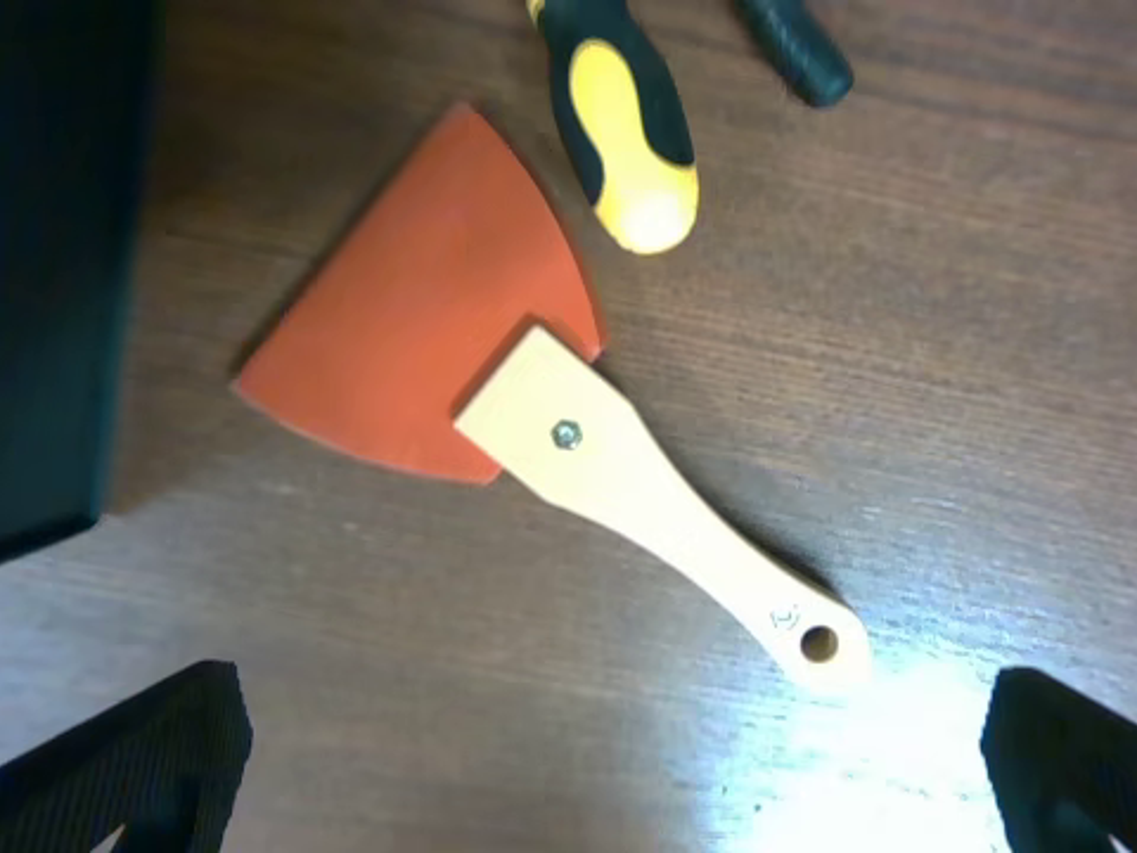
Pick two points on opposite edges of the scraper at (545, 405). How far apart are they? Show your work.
Physical size ≈ 18.0 cm
Opposite edges: (344, 243), (870, 667)
Size in pixels = √((870 − 344)² + (667 − 243)²) = 676 px
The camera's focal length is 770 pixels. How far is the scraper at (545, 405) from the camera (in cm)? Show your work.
Depth = focal length × physical size ÷ size in pixels = 770 × 18.0 ÷ 676 = 20.5 cm
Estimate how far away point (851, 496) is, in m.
0.219
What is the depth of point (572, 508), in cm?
19.9
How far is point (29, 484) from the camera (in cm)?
18.0
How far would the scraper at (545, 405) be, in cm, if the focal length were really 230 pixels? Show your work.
Depth = focal length × physical size ÷ size in pixels = 230 × 18.0 ÷ 676 = 6.1 cm
